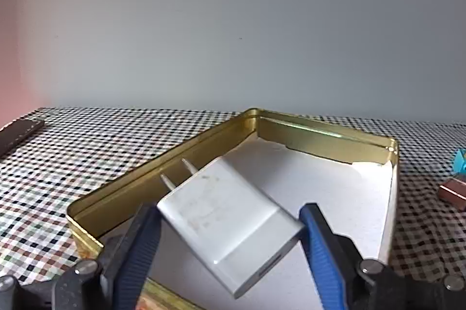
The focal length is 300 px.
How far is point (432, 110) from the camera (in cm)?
53.8
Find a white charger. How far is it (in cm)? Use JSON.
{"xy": [238, 232], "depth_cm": 11.0}
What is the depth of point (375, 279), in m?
0.07
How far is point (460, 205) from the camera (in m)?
0.25
